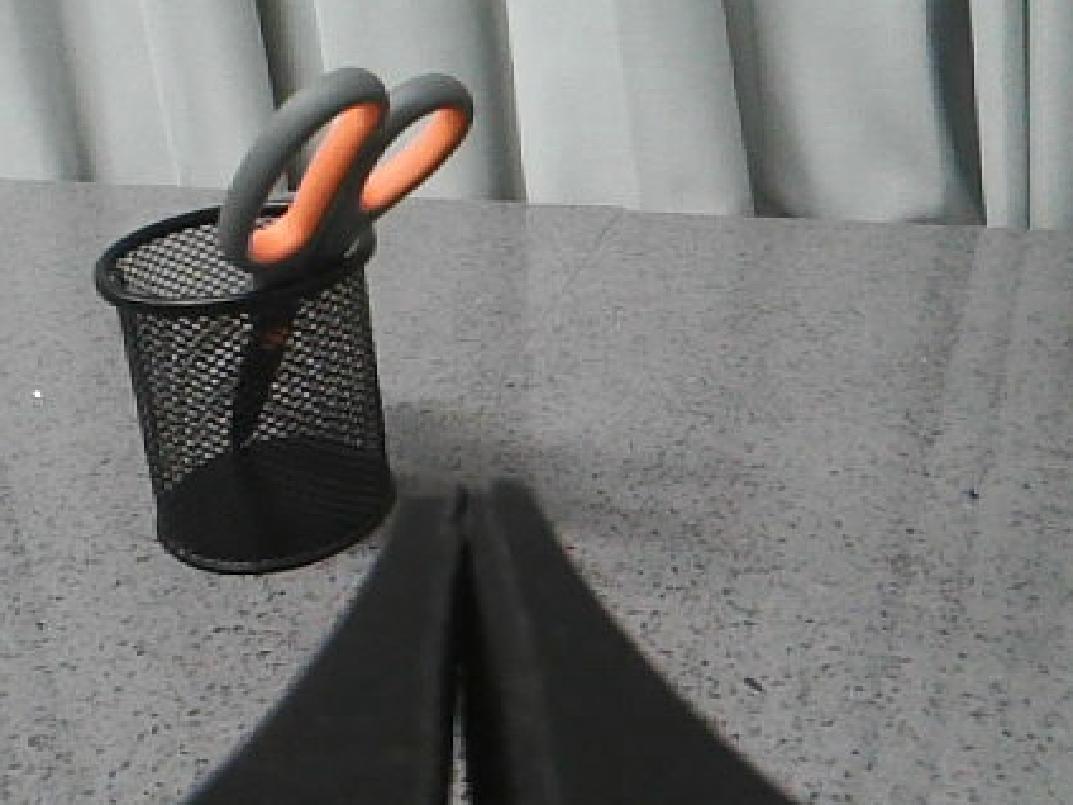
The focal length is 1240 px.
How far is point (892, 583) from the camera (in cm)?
36.6
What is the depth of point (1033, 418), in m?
0.445
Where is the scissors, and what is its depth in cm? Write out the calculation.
Pixel: (345, 188)
Edge pixels: (243, 266), (413, 78)
Size in pixels = sqrt((413 - 243)**2 + (266 - 78)**2) = 253 px
Real size ~ 7.2 cm
Depth = focal length * real size / size in pixels = 1240 * 7.2 / 253 = 35.3 cm
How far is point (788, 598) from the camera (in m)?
0.363
